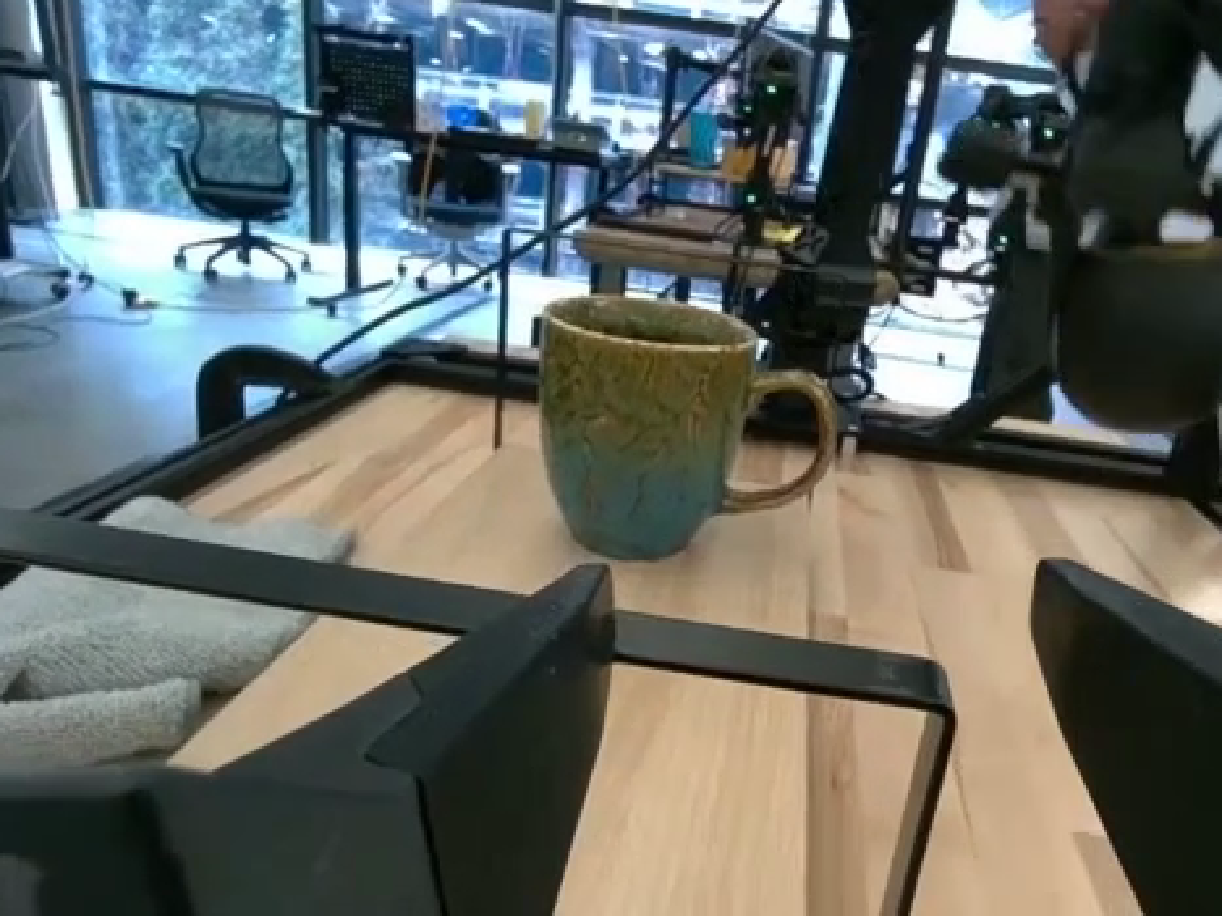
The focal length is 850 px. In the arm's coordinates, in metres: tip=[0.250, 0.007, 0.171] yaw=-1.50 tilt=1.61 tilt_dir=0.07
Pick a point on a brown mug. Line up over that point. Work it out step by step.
Brown mug: pixel (655, 425)
Where the gripper would land: (801, 685)
Error right in the picture ~ -0.041 m
Error up in the picture ~ 0.274 m
Picture right, in the arm's axes = (cos(yaw), sin(yaw)) = (cos(-1.50), sin(-1.50)) = (0.071, -0.997)
Picture up, in the arm's axes = (-sin(yaw), cos(yaw)) = (0.997, 0.071)
Move = error right * picture right + error up * picture up = -0.041 * (0.071, -0.997) + 0.274 * (0.997, 0.071) = (0.270, 0.060) m
Target = tip + move = (0.250, 0.007) + (0.270, 0.060) = (0.520, 0.067) m
Length of the move = sqrt(0.270**2 + 0.060**2) = 0.277 m
Lined up already (within 0.02 m)? 0.277 >= 0.02, so no
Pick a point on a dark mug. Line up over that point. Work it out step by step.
Dark mug: pixel (1152, 315)
Where the gripper would land: (801, 685)
Error right in the picture ~ 0.224 m
Error up in the picture ~ 0.381 m
Picture right, in the arm's axes = (cos(yaw), sin(yaw)) = (cos(-1.50), sin(-1.50)) = (0.071, -0.997)
Picture up, in the arm's axes = (-sin(yaw), cos(yaw)) = (0.997, 0.071)
Move = error right * picture right + error up * picture up = 0.224 * (0.071, -0.997) + 0.381 * (0.997, 0.071) = (0.396, -0.196) m
Target = tip + move = (0.250, 0.007) + (0.396, -0.196) = (0.646, -0.189) m
Length of the move = sqrt(0.396**2 + (-0.196)**2) = 0.442 m
Lined up already (within 0.02 m)? 0.442 >= 0.02, so no
